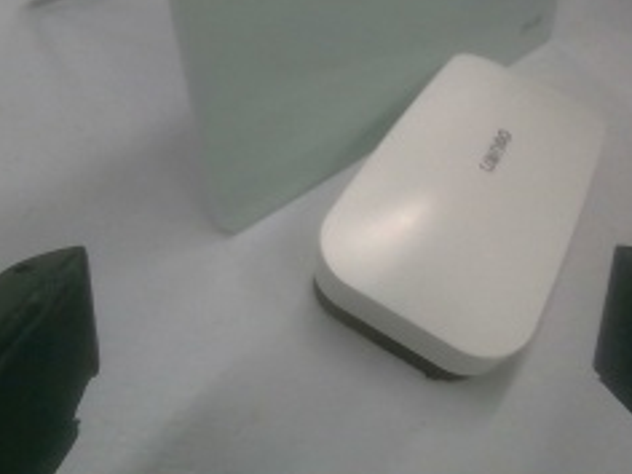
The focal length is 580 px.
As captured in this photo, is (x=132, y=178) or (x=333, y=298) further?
(x=132, y=178)

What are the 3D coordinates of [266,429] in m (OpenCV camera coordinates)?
(-0.013, 0.048, 0.146)

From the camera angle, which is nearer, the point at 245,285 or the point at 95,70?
the point at 245,285

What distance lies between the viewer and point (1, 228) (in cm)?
16.8

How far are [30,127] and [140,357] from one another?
0.321 ft

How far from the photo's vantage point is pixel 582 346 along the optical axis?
0.183 m

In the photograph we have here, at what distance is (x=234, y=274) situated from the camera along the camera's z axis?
0.173 metres

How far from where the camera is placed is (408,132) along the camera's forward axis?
7.38 inches

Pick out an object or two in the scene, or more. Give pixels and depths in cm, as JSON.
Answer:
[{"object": "white eraser", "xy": [467, 207], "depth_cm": 17.2}]

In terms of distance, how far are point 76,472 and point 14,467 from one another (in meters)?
0.074

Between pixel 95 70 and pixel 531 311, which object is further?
pixel 95 70

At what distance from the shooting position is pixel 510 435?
160 millimetres

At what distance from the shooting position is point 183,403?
146 millimetres

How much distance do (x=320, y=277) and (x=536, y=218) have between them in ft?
0.223

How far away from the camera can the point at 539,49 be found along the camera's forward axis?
11.63 inches

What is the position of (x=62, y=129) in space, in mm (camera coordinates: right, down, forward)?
(-88, -37, 197)

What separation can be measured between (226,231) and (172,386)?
5.3 centimetres

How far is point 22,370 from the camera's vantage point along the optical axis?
0.067 m
